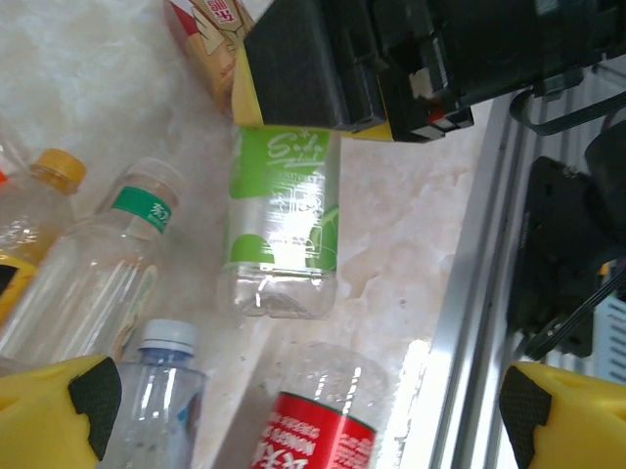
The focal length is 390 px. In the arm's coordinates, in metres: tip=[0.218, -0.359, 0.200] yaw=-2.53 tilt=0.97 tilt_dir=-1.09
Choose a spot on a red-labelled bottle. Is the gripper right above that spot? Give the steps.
Red-labelled bottle: pixel (318, 440)
Spot straight below the gripper: (256, 420)
Gap right in the picture ≈ 0.028 m
Gap up in the picture ≈ -0.012 m
Picture right, in the arm's axes = (cos(yaw), sin(yaw)) = (cos(-2.53), sin(-2.53)) = (-0.819, -0.574)
Picture up, in the arm's axes = (-sin(yaw), cos(yaw)) = (0.574, -0.819)
Move = gap right × picture right + gap up × picture up = 0.028 × (-0.819, -0.574) + (-0.012) × (0.574, -0.819) = (-0.030, -0.006) m
Target = tip + move = (0.218, -0.359) + (-0.030, -0.006) = (0.188, -0.365) m
Distance to move = √((-0.030)² + (-0.006)²) = 0.031 m
Lined up (within 0.02 m)? 0.031 ≥ 0.02, so no
